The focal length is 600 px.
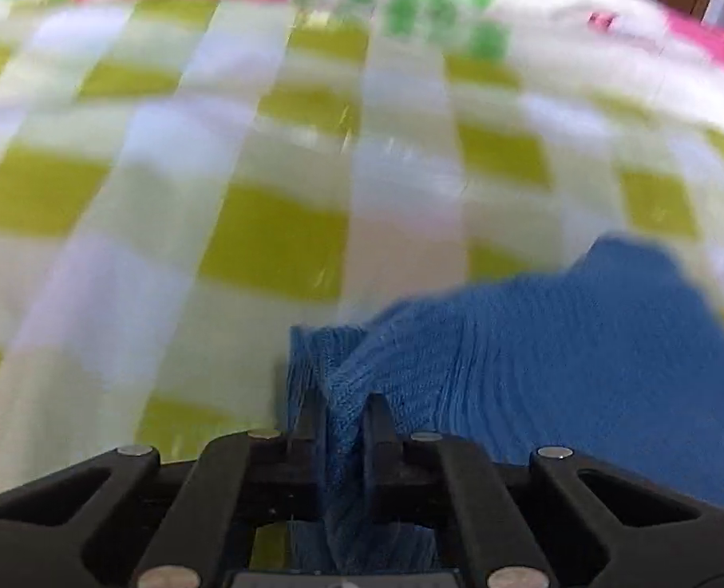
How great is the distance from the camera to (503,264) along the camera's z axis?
0.875ft

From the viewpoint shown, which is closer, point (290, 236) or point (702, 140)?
point (290, 236)

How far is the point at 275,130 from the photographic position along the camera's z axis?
29.4 centimetres

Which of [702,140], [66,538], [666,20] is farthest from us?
[666,20]

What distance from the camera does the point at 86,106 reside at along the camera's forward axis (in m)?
0.28

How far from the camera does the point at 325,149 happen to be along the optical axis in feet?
0.96

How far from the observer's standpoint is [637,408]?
19.7 cm

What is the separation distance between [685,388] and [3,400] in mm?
242

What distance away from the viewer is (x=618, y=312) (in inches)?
8.97

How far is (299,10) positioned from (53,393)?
351 mm

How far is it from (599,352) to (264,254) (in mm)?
135

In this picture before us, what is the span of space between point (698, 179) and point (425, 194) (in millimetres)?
229

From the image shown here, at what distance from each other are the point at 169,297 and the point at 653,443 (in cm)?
17.9

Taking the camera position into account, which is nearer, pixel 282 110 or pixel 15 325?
pixel 15 325

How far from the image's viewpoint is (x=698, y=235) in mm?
338

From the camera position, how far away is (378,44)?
1.342 feet

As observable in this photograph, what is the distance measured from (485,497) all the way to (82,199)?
21.3 cm

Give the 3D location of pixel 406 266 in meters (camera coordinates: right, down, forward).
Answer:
(0.019, -0.012, 0.249)

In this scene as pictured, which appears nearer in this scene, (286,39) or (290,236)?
(290,236)

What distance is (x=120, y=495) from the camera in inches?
3.00

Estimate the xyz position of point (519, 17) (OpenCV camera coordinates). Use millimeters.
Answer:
(140, -240, 470)

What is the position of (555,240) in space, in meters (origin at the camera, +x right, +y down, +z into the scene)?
(0.098, -0.027, 0.293)

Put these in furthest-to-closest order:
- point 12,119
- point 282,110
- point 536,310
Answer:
1. point 282,110
2. point 12,119
3. point 536,310
